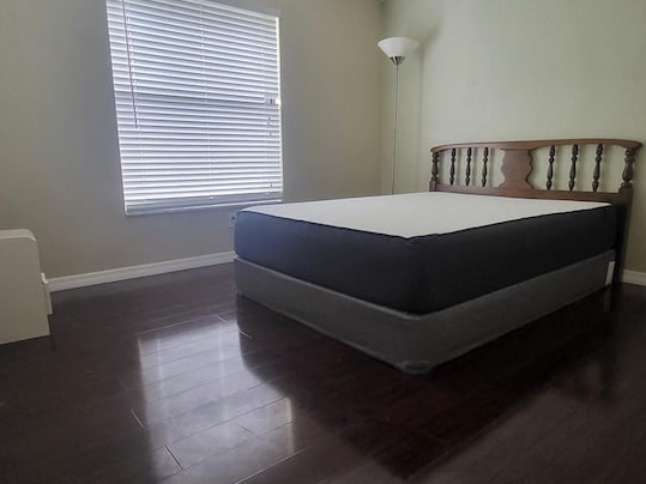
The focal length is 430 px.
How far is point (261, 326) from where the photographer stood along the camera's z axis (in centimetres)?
213

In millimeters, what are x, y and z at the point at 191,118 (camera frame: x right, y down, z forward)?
(-959, -902, 3191)

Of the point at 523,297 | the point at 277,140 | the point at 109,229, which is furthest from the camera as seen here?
the point at 277,140

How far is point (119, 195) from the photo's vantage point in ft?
9.69

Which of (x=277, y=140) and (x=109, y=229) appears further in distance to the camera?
(x=277, y=140)

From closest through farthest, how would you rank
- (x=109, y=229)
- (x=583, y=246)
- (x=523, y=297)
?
(x=523, y=297) → (x=583, y=246) → (x=109, y=229)

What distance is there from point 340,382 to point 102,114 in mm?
2354

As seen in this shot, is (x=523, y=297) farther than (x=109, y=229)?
No

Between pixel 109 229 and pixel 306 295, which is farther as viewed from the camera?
pixel 109 229

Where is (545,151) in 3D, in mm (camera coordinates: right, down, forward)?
(1634, -661, 3125)

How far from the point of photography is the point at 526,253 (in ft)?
6.36

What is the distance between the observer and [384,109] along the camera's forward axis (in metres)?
4.31

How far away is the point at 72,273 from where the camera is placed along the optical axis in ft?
9.34

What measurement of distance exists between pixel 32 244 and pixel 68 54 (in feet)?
4.45

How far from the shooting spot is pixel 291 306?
2157 mm

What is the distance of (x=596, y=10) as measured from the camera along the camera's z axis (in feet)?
9.07

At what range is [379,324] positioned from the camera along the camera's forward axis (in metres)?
1.68

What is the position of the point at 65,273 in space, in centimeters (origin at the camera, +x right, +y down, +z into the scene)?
(-166, 21, 282)

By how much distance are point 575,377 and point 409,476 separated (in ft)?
2.89

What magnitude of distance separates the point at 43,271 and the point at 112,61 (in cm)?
140

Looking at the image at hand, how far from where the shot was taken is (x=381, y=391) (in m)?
1.51

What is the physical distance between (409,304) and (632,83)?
228 centimetres

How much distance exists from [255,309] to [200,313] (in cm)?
30
